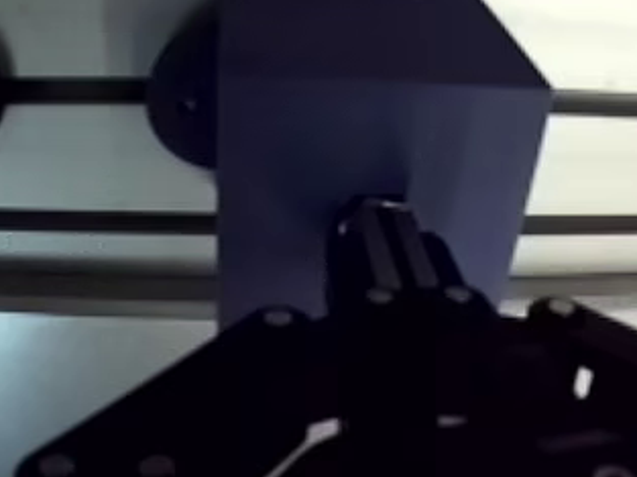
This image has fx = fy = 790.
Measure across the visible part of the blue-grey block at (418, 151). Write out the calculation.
True span ≈ 7.3 cm
Endpoints: (218, 151), (536, 151)
Span in the image = 536 − 218 = 318 px
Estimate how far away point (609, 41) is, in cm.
23.1
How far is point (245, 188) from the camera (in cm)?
17.6
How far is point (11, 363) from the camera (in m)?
0.286
